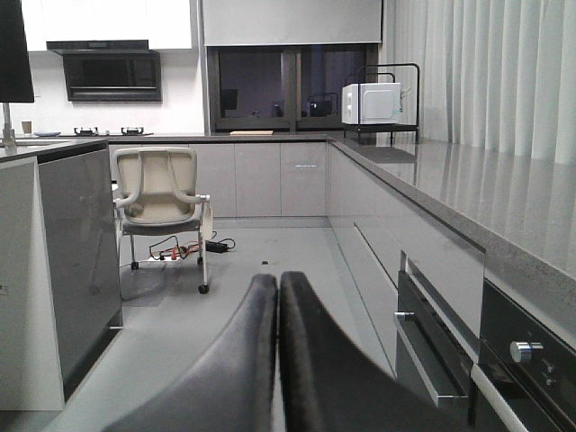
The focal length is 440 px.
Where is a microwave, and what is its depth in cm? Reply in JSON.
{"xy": [371, 103], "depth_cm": 269.1}
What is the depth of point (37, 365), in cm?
141.4
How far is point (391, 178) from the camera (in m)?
1.510
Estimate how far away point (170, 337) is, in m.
1.871
